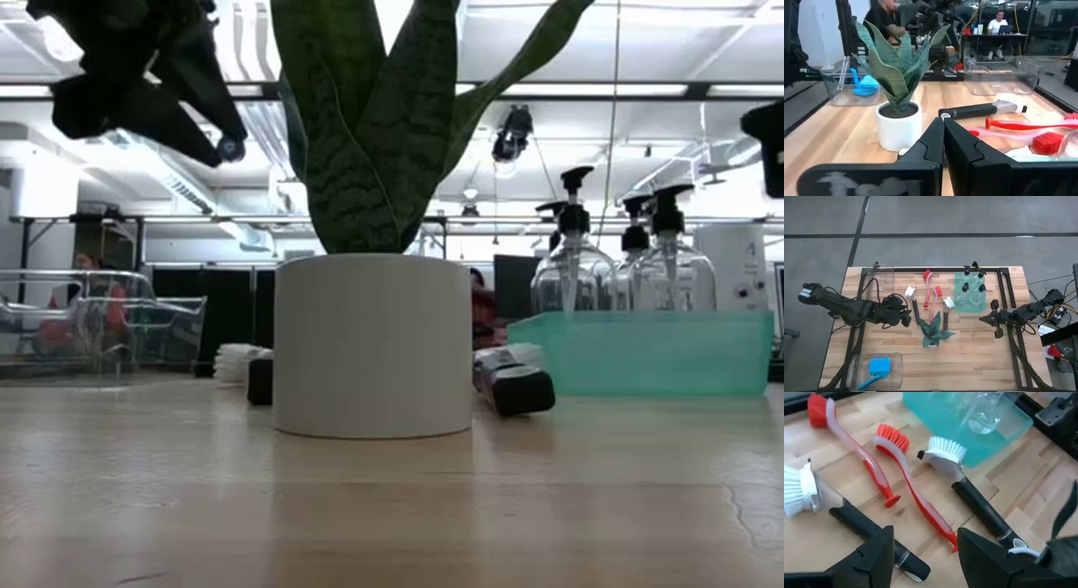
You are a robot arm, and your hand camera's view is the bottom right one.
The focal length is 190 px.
Relative to the end effector, the black-handled brush at (846, 508) falls on the left.
The approach-axis offset between the TCP and the black-handled brush at (846, 508) is 17.0 cm.
